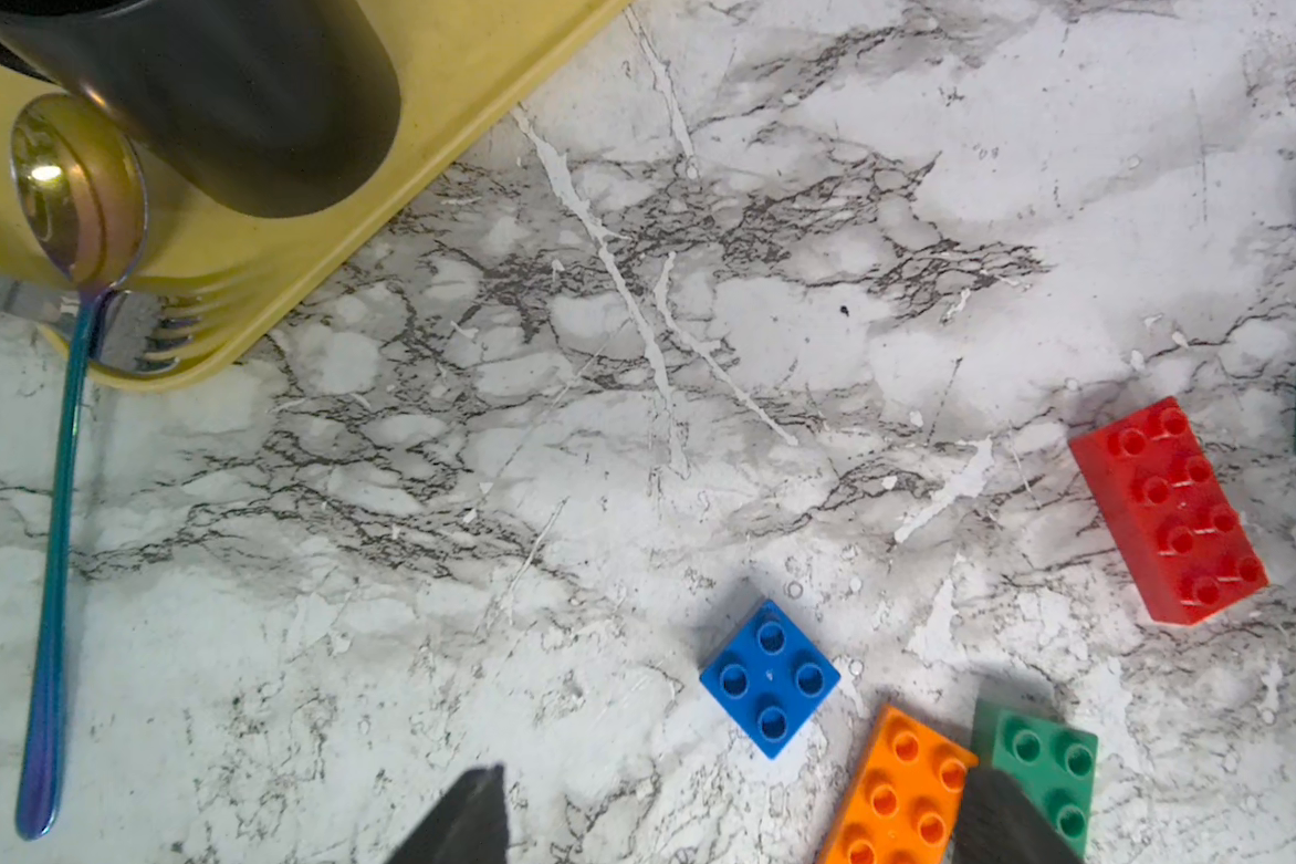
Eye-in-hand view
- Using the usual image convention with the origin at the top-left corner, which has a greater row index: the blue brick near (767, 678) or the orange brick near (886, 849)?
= the orange brick
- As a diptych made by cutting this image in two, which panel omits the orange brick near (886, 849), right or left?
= left
